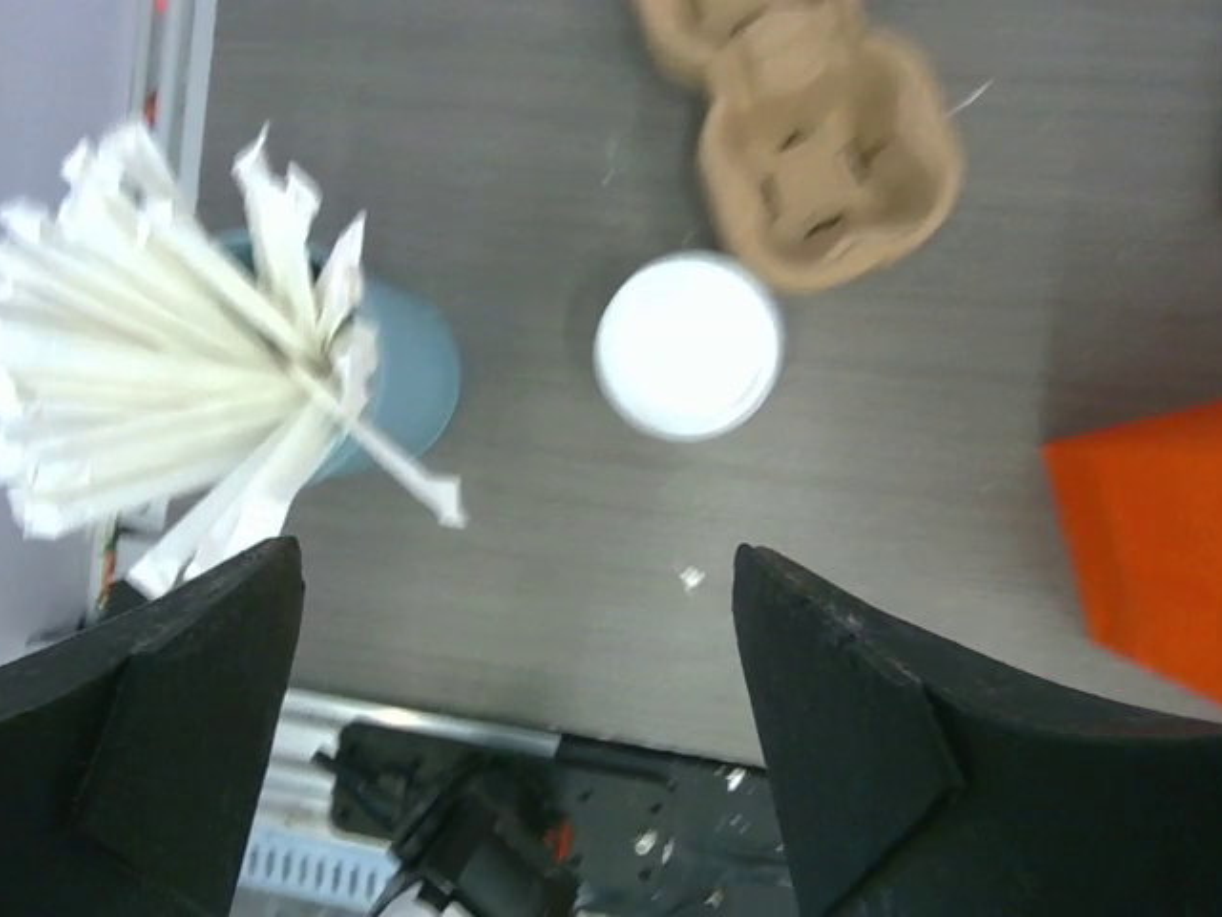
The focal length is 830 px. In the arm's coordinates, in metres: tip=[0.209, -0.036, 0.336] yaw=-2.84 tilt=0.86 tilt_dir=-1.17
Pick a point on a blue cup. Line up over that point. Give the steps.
Blue cup: pixel (413, 392)
Spot straight below the gripper: (586, 487)
Offset right in the image ~ -0.079 m
Offset up in the image ~ 0.049 m
Image right, in the arm's axes = (cos(yaw), sin(yaw)) = (cos(-2.84), sin(-2.84)) = (-0.955, -0.297)
Image up, in the arm's axes = (-sin(yaw), cos(yaw)) = (0.297, -0.955)
Move = offset right * image right + offset up * image up = -0.079 * (-0.955, -0.297) + 0.049 * (0.297, -0.955) = (0.090, -0.023) m
Target = tip + move = (0.209, -0.036) + (0.090, -0.023) = (0.299, -0.059) m
Length of the move = sqrt(0.090**2 + (-0.023)**2) = 0.093 m
Lined up before the move (within 0.02 m)? 0.093 >= 0.02, so no
